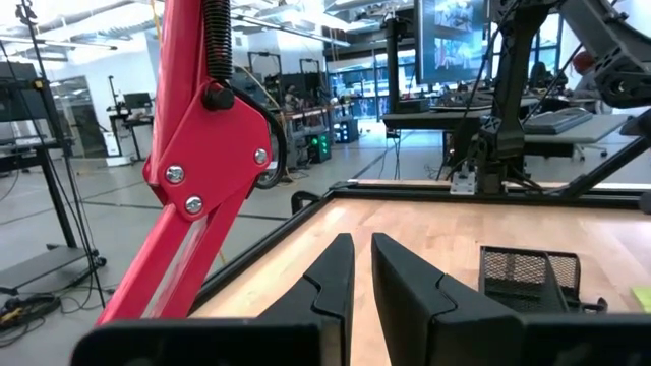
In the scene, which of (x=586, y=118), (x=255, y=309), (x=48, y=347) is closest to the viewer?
(x=255, y=309)

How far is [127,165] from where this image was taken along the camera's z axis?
5.642m

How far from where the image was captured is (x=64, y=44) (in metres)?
4.863

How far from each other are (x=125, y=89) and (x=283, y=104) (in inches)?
103.35

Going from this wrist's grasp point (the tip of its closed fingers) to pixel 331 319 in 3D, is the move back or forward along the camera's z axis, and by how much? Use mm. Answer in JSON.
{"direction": "back", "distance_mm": 55}

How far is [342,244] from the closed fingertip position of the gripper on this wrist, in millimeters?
17

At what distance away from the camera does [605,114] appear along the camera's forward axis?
4.269 ft

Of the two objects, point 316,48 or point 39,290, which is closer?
point 39,290

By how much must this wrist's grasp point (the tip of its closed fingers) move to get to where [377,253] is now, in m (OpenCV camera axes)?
(0.004, -0.001, -0.019)

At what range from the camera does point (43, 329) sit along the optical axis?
1863 mm

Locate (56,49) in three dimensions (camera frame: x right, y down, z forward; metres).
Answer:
(-4.081, -2.061, 4.897)

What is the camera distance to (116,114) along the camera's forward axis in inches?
206.73

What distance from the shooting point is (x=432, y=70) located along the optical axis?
1.303m

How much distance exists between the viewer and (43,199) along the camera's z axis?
4.114 meters

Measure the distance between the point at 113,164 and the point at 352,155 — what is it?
13.175ft

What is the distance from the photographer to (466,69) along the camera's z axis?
1.505m

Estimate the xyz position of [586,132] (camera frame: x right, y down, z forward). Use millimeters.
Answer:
(790, -164, 997)

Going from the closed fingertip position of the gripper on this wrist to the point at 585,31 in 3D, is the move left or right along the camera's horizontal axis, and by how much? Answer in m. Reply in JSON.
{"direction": "right", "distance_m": 0.348}

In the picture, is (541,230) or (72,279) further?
(72,279)

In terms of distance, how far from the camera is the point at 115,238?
306.5 centimetres

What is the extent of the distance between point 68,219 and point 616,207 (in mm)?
3606

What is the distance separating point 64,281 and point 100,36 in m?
4.319

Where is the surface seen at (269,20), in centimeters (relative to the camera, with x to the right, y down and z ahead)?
(-92.6, -259.9, 514.1)

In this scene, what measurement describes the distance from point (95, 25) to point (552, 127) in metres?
6.167

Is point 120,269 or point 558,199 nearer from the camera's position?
point 558,199

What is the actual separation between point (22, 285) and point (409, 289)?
3050 mm

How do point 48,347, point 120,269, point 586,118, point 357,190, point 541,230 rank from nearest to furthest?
point 541,230 → point 357,190 → point 586,118 → point 48,347 → point 120,269
